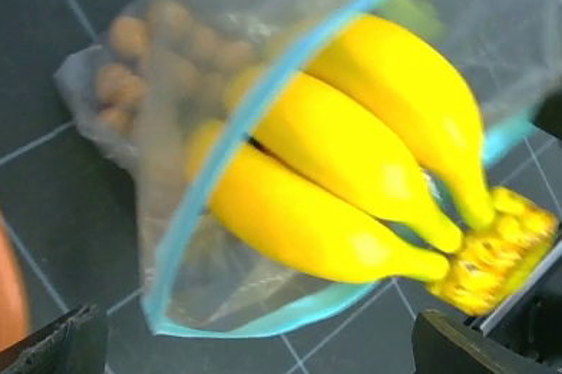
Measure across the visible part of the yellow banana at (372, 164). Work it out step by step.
Physical size ≈ 2.9 cm
Opposite edges: (348, 201), (393, 134)
Apparent size = √((393 - 348)² + (201 - 134)²) = 81 px
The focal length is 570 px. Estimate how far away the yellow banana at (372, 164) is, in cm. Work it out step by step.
Distance from the camera = focal length × physical size / apparent size = 570 × 2.9 / 81 = 20.4 cm
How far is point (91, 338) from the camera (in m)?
0.136
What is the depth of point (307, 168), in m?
0.212
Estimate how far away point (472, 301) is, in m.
0.229
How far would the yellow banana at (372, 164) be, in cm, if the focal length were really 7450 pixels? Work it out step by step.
Distance from the camera = focal length × physical size / apparent size = 7450 × 2.9 / 81 = 266.7 cm
